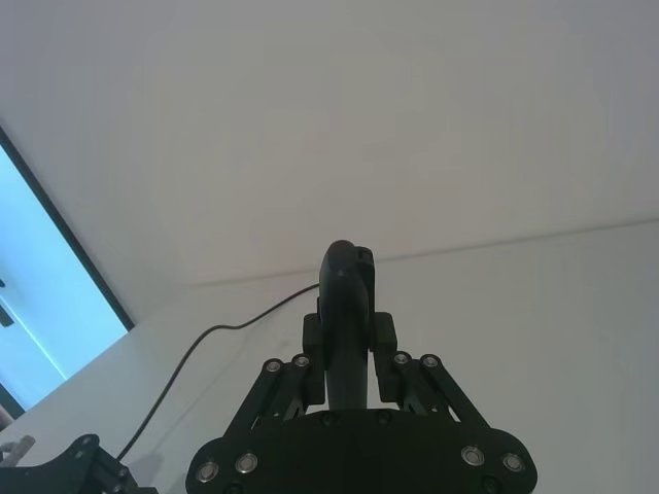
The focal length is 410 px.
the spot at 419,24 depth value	53 centimetres
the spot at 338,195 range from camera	71 centimetres
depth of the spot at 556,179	57 centimetres
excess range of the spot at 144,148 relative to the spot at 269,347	23 centimetres
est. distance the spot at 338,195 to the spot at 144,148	43 centimetres
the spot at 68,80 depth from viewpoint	81 centimetres
